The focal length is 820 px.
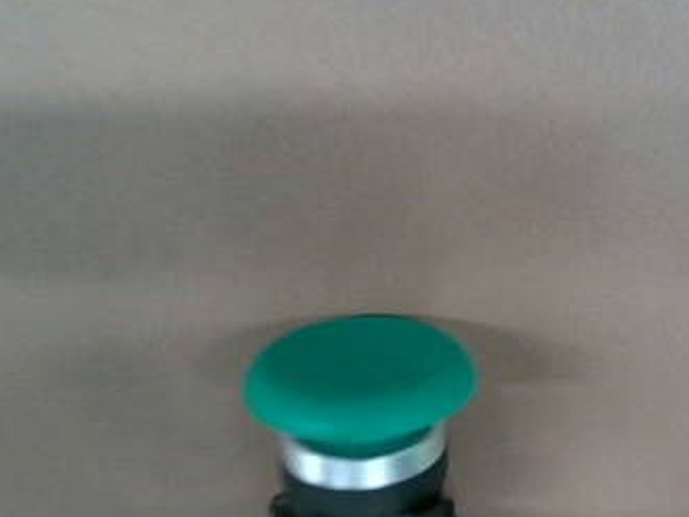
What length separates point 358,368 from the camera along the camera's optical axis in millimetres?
136

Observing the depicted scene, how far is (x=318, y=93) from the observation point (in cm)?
14.4

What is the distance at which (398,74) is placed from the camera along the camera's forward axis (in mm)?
141

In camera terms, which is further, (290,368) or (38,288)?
(38,288)

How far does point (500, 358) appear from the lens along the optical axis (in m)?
0.15

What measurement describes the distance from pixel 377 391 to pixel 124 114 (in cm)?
6.6

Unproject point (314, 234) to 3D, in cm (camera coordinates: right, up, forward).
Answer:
(-0.5, 0.4, 15.1)

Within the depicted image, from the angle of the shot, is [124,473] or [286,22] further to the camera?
[124,473]

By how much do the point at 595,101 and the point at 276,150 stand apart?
5.6 centimetres

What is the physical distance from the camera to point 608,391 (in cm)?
15.1

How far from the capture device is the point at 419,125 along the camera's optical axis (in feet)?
0.47

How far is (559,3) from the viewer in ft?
0.44

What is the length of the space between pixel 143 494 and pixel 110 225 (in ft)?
0.19

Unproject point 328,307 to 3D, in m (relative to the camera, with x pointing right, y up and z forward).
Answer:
(-0.003, -0.009, 0.155)

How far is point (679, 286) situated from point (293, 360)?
2.79 inches

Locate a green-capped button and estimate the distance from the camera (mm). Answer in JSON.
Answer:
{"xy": [358, 511], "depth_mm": 133}

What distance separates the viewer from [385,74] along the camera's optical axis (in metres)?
0.14
